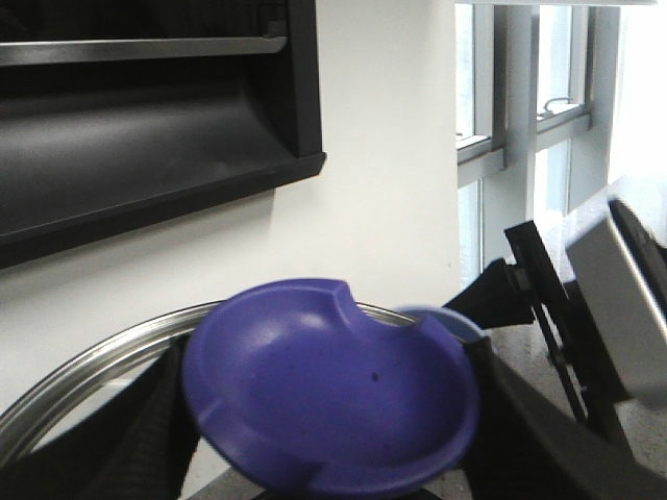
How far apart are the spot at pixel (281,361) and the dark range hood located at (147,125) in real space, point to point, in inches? ~13.1 in
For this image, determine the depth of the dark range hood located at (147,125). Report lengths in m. ~0.404 m
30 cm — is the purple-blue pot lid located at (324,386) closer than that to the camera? Yes
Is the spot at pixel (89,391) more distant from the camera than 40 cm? No
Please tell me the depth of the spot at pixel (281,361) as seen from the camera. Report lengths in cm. ~12.1 cm
